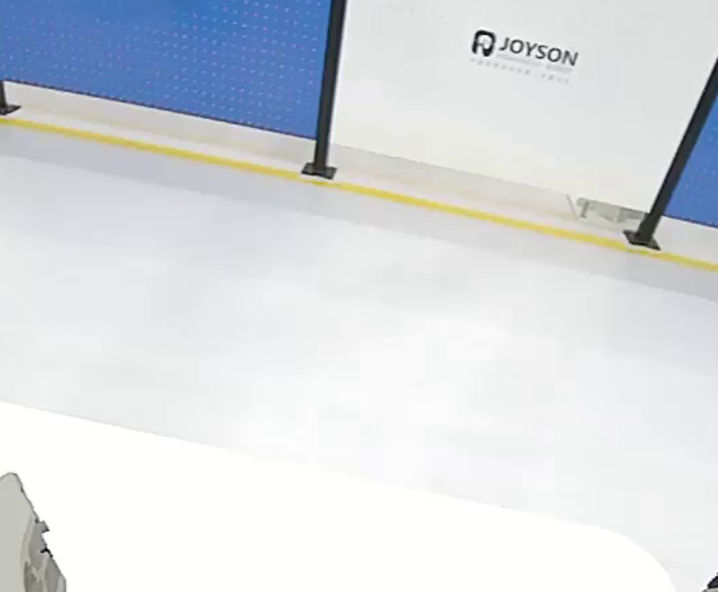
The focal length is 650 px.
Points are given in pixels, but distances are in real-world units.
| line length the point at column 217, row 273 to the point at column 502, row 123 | 4.5 feet. |
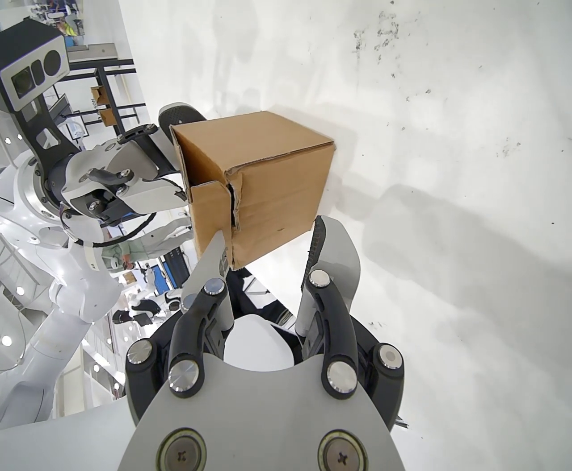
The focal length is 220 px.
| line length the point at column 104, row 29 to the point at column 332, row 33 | 16.7 feet. |
